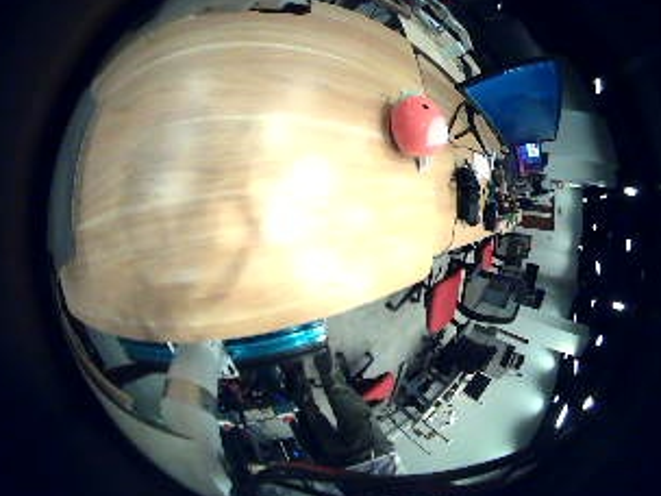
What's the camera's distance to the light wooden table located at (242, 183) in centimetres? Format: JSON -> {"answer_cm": 18.7}
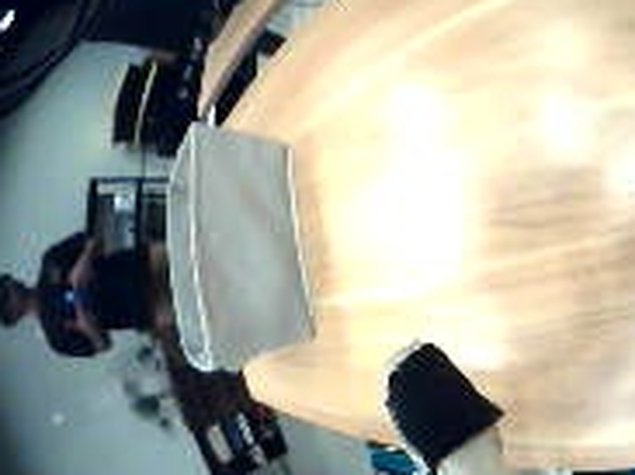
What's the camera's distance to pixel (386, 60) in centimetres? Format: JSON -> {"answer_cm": 29.4}
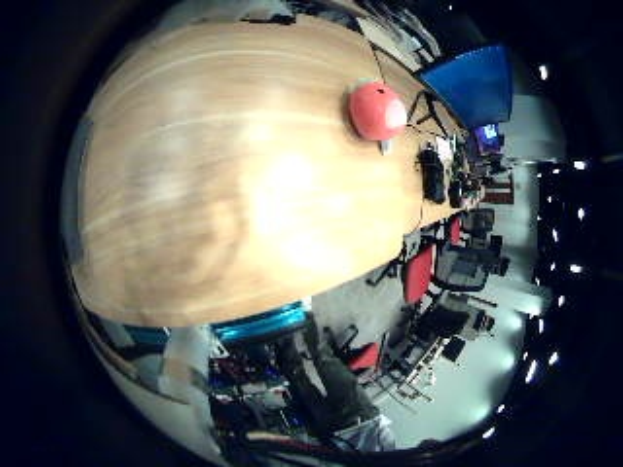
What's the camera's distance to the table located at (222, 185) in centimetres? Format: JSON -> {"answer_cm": 17.5}
